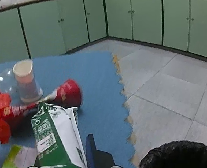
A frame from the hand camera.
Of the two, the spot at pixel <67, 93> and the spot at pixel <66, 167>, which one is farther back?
the spot at pixel <67, 93>
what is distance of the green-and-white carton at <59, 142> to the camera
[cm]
8.9 cm
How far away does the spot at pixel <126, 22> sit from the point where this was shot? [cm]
225.3 cm
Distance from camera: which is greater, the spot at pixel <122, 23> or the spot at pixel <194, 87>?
the spot at pixel <122, 23>
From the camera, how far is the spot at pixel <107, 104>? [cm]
28.7 cm
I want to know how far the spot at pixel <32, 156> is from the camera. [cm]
16.5 cm
